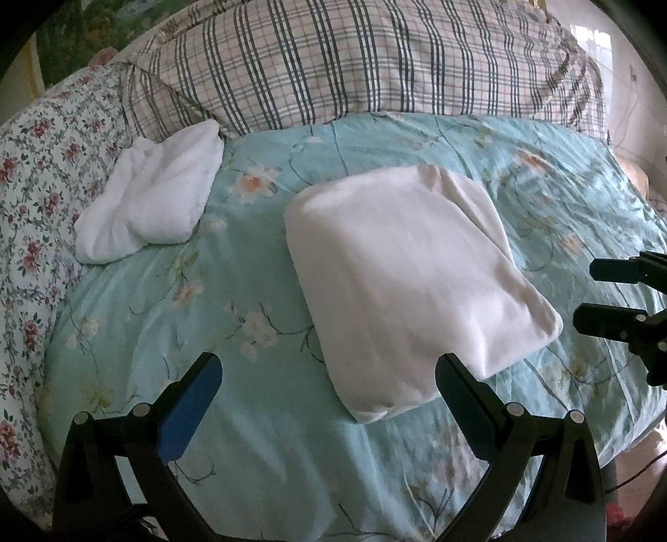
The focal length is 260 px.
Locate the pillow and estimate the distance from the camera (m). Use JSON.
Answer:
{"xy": [366, 62], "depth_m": 0.390}

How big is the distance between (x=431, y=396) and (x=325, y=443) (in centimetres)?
9.8

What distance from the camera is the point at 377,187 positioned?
0.298 m

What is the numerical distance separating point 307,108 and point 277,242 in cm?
36.8

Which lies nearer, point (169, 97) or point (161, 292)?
point (161, 292)

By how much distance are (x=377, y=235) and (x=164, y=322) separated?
0.287 m

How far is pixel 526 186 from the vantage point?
1.171 ft

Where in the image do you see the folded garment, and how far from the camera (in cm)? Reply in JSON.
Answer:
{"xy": [412, 275], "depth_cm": 20.9}

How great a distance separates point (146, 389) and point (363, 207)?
0.335 metres

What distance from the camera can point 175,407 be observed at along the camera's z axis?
2.65 inches

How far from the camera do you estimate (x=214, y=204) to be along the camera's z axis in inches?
17.15

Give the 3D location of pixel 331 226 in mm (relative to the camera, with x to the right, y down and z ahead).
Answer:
(3, -52, 250)

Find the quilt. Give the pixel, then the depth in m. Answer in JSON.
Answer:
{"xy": [259, 417], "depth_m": 0.209}

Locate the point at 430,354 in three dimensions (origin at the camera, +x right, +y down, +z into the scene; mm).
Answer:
(72, 52, 166)

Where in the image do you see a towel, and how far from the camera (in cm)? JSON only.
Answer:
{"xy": [150, 208], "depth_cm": 35.8}

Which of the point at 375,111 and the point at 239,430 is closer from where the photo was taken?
the point at 239,430

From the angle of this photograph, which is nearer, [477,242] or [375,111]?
[477,242]

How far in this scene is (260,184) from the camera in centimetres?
43.7

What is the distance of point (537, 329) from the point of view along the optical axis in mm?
195

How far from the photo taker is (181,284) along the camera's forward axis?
32.8 centimetres

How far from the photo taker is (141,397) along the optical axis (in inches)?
8.84
